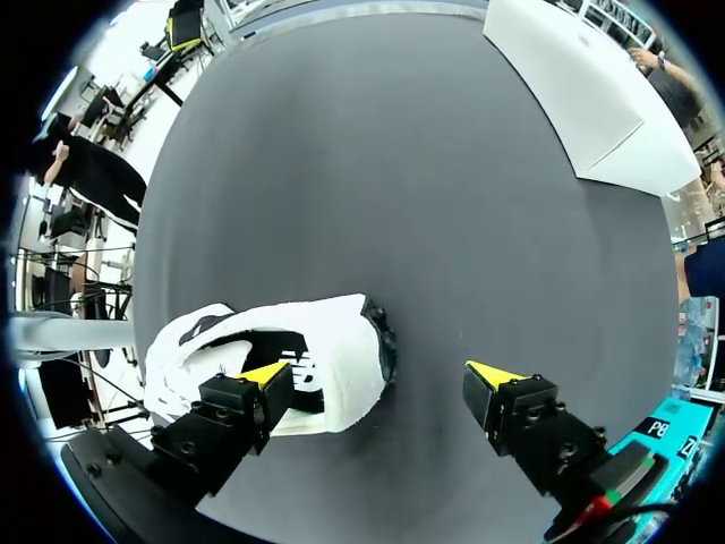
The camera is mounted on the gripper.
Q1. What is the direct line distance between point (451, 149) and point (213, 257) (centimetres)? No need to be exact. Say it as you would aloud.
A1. twenty-eight centimetres

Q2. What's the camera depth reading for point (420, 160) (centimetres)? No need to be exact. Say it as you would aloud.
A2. twenty-one centimetres

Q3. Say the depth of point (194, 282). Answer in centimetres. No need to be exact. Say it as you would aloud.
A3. twenty-two centimetres

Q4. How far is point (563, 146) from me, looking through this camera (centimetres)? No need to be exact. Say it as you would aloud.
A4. twenty centimetres

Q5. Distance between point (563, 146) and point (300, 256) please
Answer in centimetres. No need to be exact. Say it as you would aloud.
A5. thirty-five centimetres

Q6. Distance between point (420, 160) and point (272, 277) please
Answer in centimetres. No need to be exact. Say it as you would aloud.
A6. eighteen centimetres

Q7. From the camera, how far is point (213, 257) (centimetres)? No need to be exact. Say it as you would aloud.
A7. twenty-two centimetres

